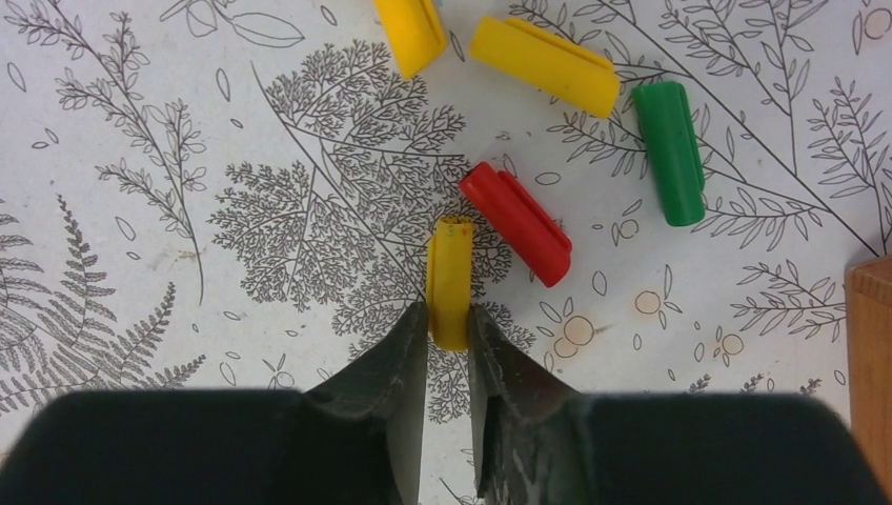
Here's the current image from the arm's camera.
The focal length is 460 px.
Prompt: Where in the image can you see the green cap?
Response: (669, 153)

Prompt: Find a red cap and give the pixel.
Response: (515, 223)

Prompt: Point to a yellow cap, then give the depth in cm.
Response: (450, 276), 13.8 centimeters

